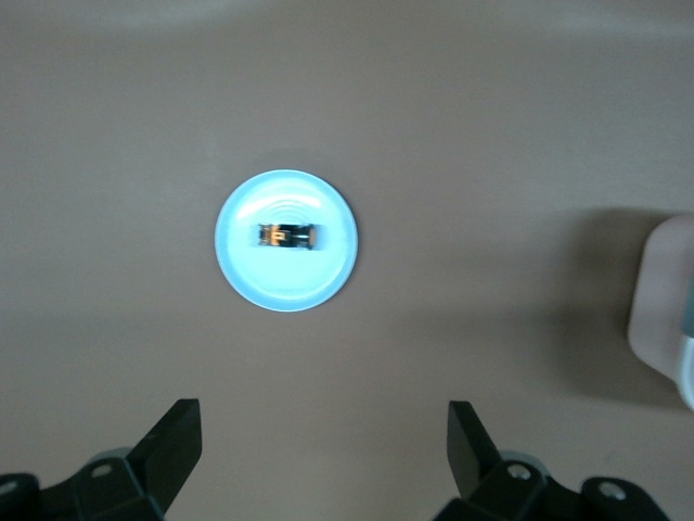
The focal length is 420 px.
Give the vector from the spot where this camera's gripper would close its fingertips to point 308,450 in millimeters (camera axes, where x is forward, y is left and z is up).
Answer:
(429, 49, -201)

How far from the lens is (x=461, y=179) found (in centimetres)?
54.6

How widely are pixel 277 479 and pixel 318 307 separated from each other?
25.9 cm

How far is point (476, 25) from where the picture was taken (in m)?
0.527

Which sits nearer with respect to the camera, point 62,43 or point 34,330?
point 62,43

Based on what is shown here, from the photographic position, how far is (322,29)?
538 mm

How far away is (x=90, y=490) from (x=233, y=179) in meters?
0.504

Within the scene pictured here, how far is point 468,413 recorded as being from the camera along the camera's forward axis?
5.44 inches

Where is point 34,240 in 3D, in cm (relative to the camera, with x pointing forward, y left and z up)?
(58.7, 44.6, 3.5)

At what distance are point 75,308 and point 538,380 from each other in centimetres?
65.3

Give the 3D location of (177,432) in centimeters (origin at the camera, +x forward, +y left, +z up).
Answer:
(13.1, 5.4, -5.2)

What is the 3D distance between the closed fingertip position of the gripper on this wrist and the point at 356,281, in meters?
0.405

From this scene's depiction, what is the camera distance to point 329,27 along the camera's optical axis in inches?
21.16

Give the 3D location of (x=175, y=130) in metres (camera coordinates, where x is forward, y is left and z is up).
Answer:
(0.561, 0.235, 0.180)

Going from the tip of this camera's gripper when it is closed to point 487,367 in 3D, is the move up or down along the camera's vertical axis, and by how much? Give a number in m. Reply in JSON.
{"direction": "down", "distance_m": 0.076}

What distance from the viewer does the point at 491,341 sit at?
0.564m

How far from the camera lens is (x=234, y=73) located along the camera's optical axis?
550mm

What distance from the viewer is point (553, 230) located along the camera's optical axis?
1.789 ft

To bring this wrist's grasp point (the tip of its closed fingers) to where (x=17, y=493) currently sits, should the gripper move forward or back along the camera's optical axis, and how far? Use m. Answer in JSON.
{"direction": "back", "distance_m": 0.069}

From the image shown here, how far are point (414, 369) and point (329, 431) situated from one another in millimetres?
150

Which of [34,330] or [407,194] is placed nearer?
[407,194]

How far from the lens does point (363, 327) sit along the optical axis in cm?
57.2

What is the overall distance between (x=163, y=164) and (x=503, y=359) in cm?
53.1

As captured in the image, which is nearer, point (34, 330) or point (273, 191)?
point (273, 191)

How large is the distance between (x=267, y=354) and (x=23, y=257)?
0.373 metres
